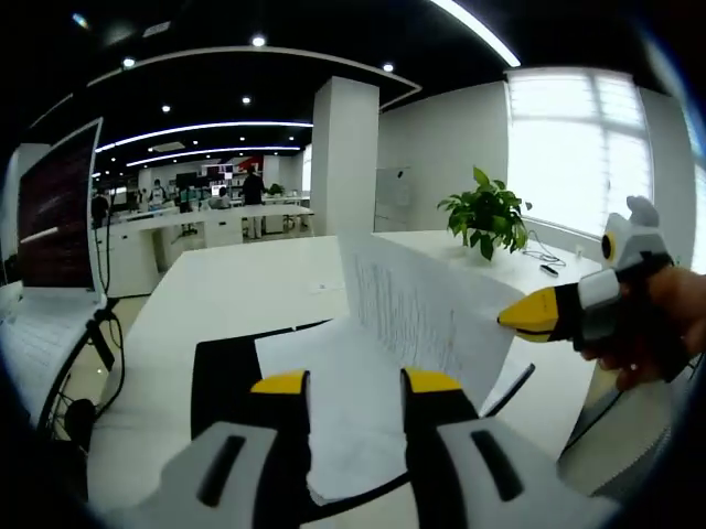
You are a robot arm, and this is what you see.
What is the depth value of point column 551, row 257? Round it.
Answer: 1.0 m.
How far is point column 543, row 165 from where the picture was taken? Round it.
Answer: 1.6 m.
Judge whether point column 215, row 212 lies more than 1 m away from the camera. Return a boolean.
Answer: True
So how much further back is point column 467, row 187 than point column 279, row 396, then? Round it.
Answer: 2.4 m.
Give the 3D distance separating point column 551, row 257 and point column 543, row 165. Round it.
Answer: 1.3 m.
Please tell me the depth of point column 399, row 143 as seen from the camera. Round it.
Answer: 3.4 m.
